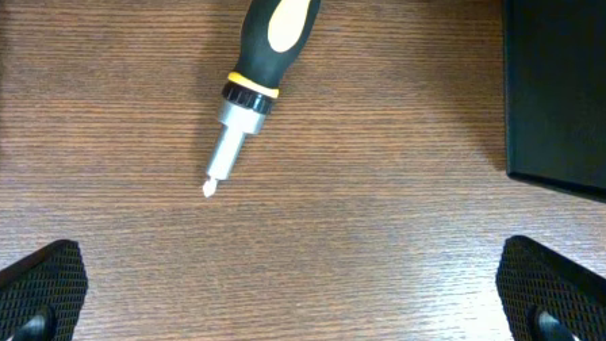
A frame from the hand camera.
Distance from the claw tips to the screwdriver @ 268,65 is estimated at 11.0 cm.
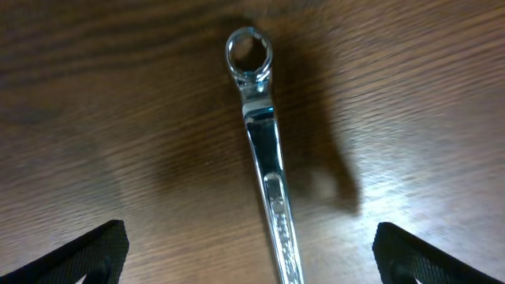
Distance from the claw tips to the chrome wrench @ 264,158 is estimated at 2.9 cm.
